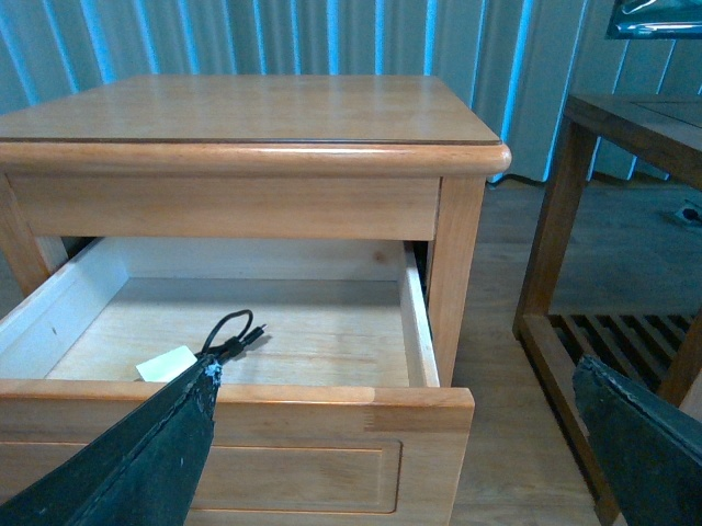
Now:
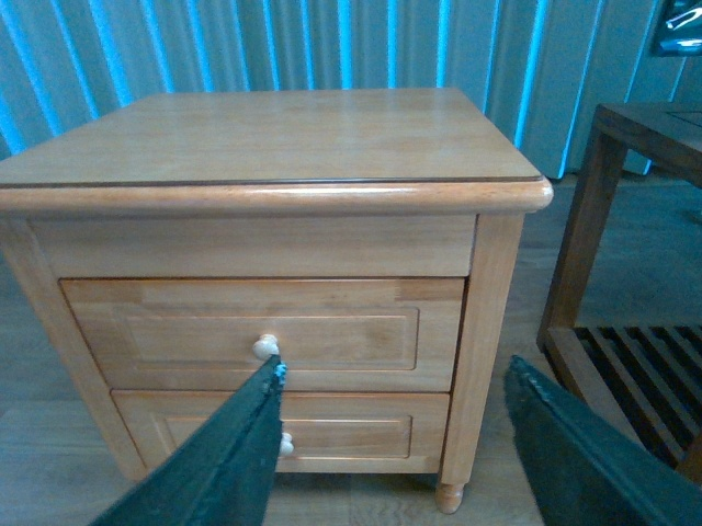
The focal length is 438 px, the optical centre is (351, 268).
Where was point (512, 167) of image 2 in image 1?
[475, 134]
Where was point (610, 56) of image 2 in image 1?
[591, 59]
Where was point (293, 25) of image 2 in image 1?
[282, 19]
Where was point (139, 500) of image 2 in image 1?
on the gripper
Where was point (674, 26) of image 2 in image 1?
[628, 10]
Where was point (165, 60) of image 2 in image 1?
[154, 50]
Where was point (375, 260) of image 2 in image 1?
[344, 222]
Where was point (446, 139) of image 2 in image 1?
[417, 113]
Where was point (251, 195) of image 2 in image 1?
[225, 153]
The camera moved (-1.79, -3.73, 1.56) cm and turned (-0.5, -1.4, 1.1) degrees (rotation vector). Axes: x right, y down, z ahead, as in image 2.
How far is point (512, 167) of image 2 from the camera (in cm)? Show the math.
In image 1: (475, 134)
Lens distortion: small
Corrected for the turn = (475, 134) rotated by (0.5, 1.4, -1.1) degrees = (484, 126)
Parallax in y = 126 - 167 = -41 px
Pixels from centre = 126 - 268 = -142 px
Depth = (focal length × move down - pixels from centre × move ahead) / parallax = (438 × (-3.73) - (-142) × 1.56) / (-41) = (-1633.74 - (-221.52)) / (-41) = -1412.22 / (-41) = 34.4 cm
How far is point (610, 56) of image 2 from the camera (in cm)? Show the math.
In image 1: (591, 59)
Lens distortion: small
Corrected for the turn = (591, 59) rotated by (0.5, 1.4, -1.1) degrees = (602, 47)
Parallax in y = 47 - 56 = -9 px, too small to triangulate
Estimated depth ≈ 141.1 cm
